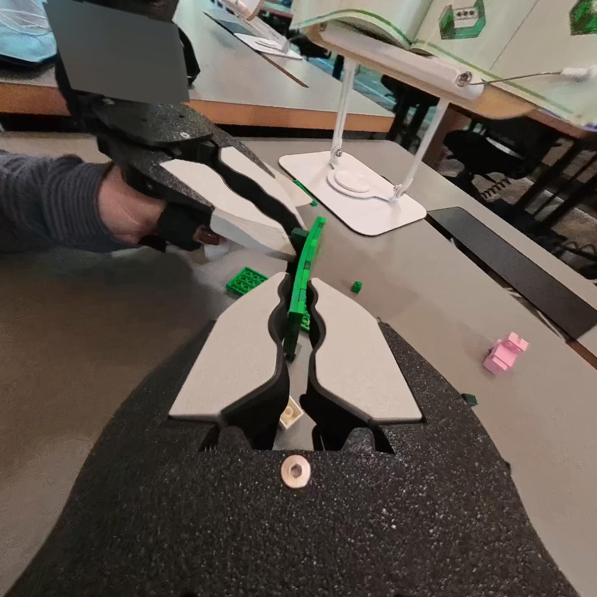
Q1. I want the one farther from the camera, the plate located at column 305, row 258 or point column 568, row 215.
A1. That's point column 568, row 215.

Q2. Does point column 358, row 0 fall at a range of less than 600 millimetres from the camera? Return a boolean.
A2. True

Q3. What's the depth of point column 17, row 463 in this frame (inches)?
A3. I'd estimate 5.4 inches.

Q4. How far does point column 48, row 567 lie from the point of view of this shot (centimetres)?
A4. I'd estimate 4.1 centimetres.

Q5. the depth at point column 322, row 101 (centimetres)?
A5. 53.3 centimetres.

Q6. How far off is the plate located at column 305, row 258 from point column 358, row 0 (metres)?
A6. approx 0.317 metres

